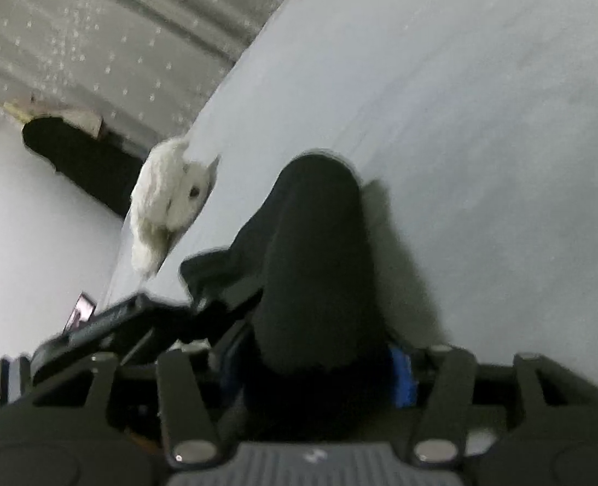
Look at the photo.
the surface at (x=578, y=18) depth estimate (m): 0.13
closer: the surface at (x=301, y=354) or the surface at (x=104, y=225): surface at (x=301, y=354)
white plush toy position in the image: (x=169, y=198)
